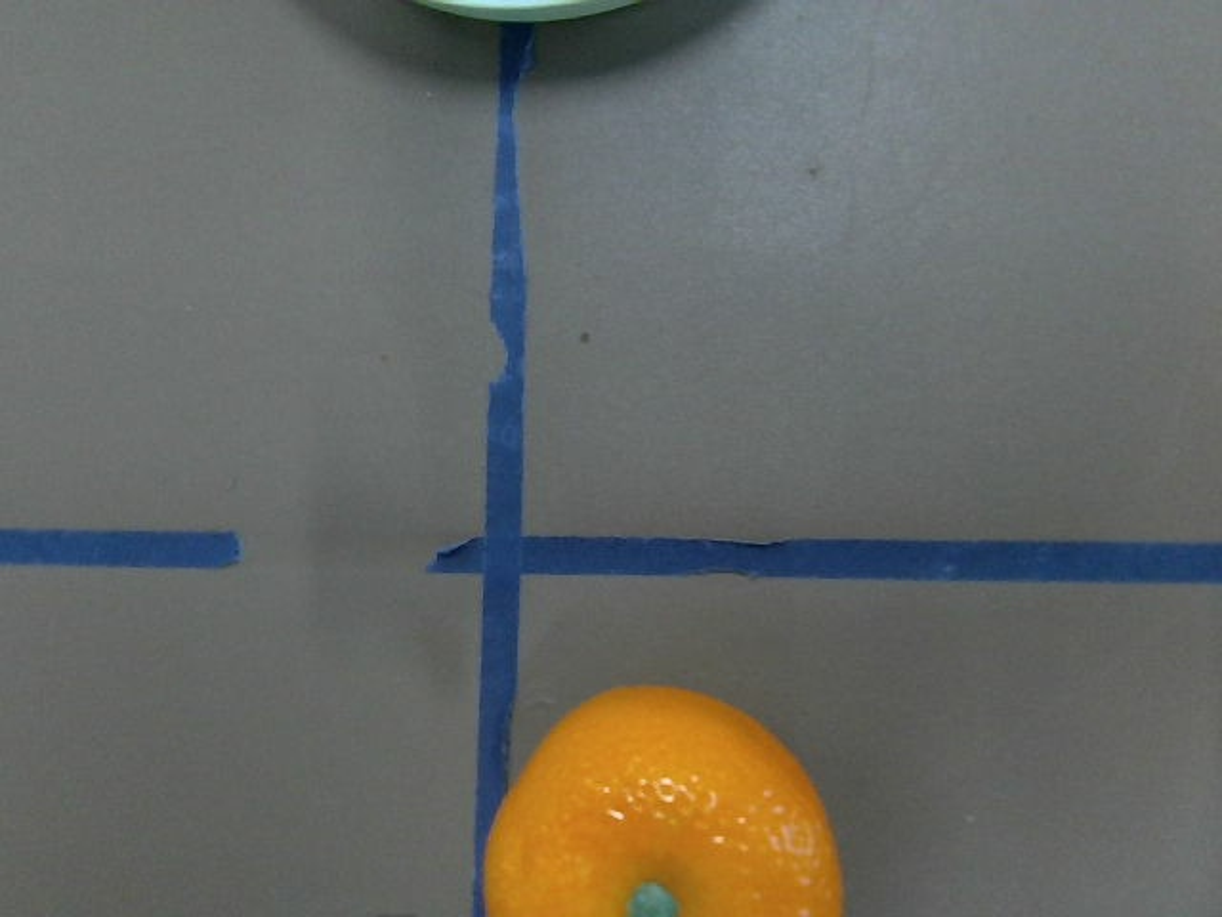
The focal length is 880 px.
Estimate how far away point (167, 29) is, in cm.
25.5
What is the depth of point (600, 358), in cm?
23.3
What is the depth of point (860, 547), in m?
0.222
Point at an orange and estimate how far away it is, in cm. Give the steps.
Location: (663, 788)
Opposite edges: (505, 801), (820, 801)
Size in the image = 820 - 505 = 315 px
Actual size ≈ 6.6 cm
Distance = focal length · actual size / size in the image = 880 · 6.6 / 315 = 18.4 cm
